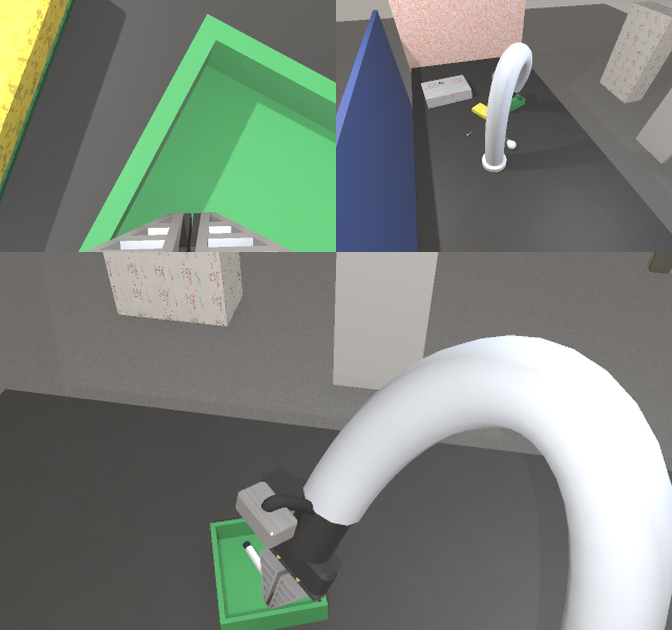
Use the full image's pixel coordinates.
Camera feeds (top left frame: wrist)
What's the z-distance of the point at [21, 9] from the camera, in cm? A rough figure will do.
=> Approximately 15 cm.
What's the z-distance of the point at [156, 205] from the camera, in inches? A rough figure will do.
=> About 7 in.
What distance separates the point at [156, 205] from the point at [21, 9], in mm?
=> 71 mm
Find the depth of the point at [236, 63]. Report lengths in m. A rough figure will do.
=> Roughly 0.16 m from the viewpoint.
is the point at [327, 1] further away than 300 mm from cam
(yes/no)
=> no
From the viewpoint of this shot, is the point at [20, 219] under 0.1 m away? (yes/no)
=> no
